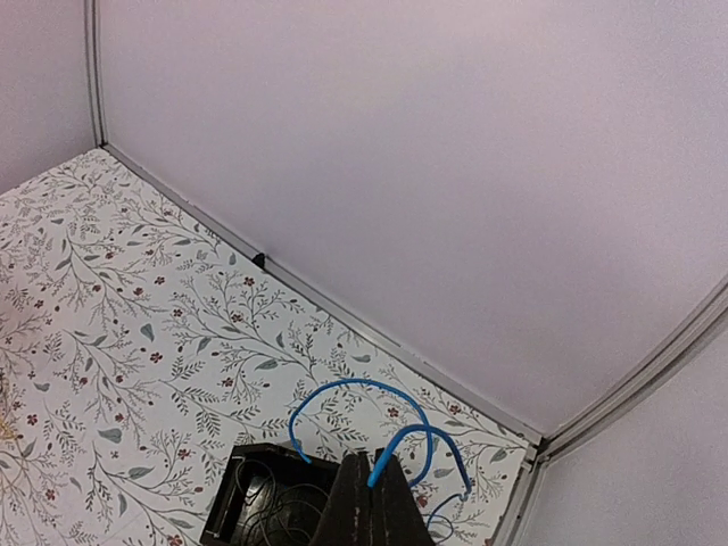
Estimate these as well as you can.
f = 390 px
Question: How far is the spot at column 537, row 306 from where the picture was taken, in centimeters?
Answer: Approximately 42.9 centimeters.

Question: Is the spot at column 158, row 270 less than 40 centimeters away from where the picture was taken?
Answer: No

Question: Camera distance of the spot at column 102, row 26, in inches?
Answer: Estimated at 23.7 inches.

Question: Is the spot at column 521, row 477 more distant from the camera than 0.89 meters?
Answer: No

